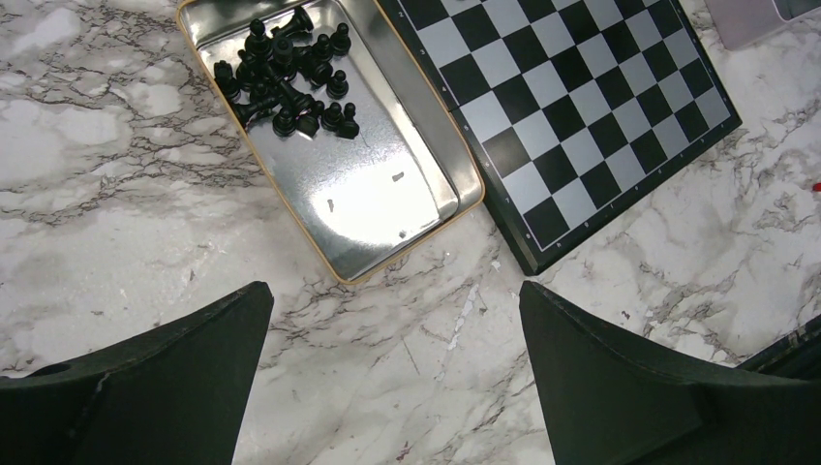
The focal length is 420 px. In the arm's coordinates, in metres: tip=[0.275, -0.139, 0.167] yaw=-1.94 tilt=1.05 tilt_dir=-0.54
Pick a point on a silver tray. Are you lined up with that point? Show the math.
Silver tray: pixel (375, 189)
Where the gripper would land, going straight down: (339, 296)
Error right in the picture ≈ 0.023 m
Error up in the picture ≈ 0.077 m
Picture right, in the arm's axes = (cos(yaw), sin(yaw)) = (cos(-1.94), sin(-1.94)) = (-0.361, -0.933)
Picture up, in the arm's axes = (-sin(yaw), cos(yaw)) = (0.933, -0.361)
Move = error right × picture right + error up × picture up = 0.023 × (-0.361, -0.933) + 0.077 × (0.933, -0.361) = (0.064, -0.049) m
Goal = tip + move = (0.275, -0.139) + (0.064, -0.049) = (0.339, -0.188) m
Distance to move = √(0.064² + (-0.049)²) = 0.081 m
Lined up (within 0.02 m)? 0.081 ≥ 0.02, so no
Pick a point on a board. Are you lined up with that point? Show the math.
Board: pixel (577, 84)
Where the gripper would land, going straight down: (339, 296)
Error right in the picture ≈ 0.190 m
Error up in the picture ≈ 0.177 m
Picture right, in the arm's axes = (cos(yaw), sin(yaw)) = (cos(-1.94), sin(-1.94)) = (-0.361, -0.933)
Picture up, in the arm's axes = (-sin(yaw), cos(yaw)) = (0.933, -0.361)
Move = error right × picture right + error up × picture up = 0.190 × (-0.361, -0.933) + 0.177 × (0.933, -0.361) = (0.097, -0.241) m
Goal = tip + move = (0.275, -0.139) + (0.097, -0.241) = (0.372, -0.380) m
Distance to move = √(0.097² + (-0.241)²) = 0.260 m
Lined up (within 0.02 m)? 0.260 ≥ 0.02, so no
